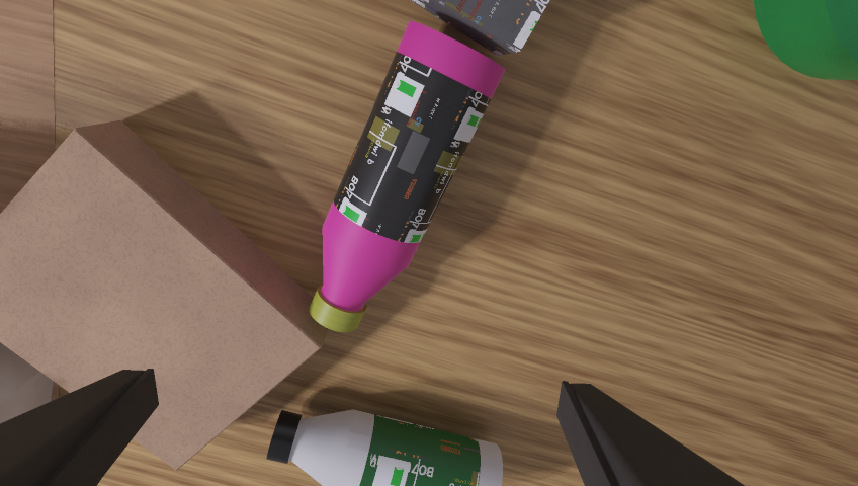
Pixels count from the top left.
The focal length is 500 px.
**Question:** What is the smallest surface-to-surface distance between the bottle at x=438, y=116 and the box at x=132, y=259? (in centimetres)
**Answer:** 0.6

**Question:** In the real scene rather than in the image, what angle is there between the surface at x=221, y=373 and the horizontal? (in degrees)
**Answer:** 0

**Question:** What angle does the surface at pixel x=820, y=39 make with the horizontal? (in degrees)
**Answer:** 90

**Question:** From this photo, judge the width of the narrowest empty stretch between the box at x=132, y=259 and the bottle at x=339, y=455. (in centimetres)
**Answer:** 2.0

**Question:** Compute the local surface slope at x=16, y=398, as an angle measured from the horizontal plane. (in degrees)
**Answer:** 90

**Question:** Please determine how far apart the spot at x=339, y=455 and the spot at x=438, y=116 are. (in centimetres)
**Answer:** 20.5

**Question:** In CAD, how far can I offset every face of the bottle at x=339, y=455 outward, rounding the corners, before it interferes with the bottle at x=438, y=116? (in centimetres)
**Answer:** 6.6

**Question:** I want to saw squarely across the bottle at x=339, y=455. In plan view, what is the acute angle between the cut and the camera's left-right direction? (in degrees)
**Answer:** 69

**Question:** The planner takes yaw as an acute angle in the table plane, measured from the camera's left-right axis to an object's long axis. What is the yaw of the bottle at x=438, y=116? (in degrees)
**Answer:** 65

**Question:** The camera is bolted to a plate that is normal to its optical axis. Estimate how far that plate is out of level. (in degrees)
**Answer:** 19

